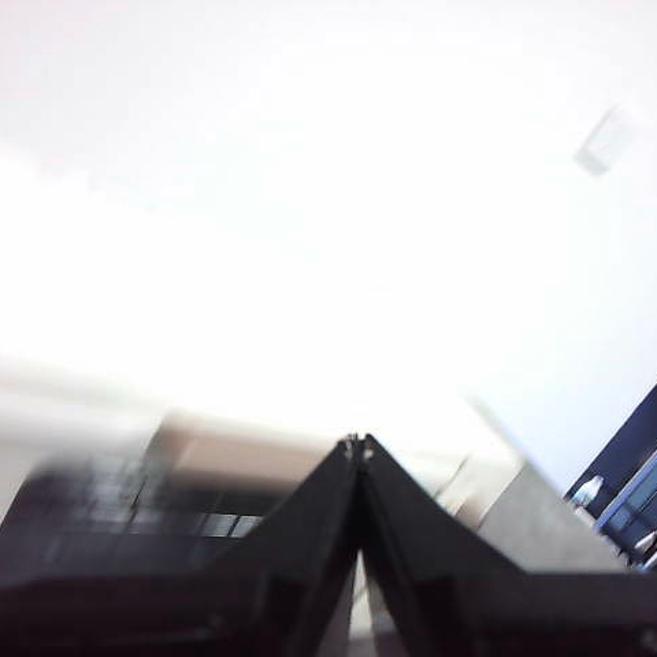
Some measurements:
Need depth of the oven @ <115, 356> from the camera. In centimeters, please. 25.9 centimeters
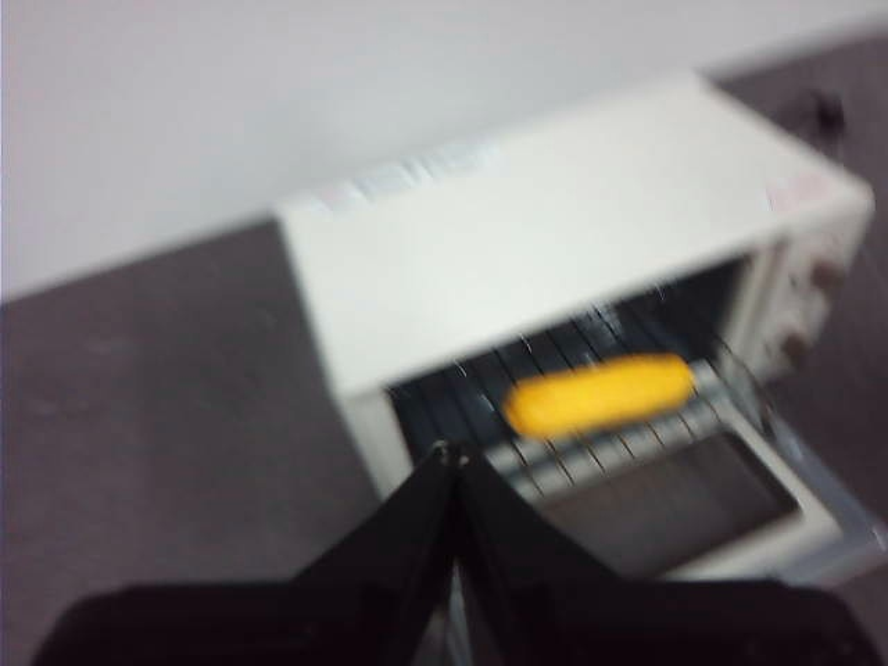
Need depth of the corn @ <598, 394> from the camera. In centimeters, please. 45.3 centimeters
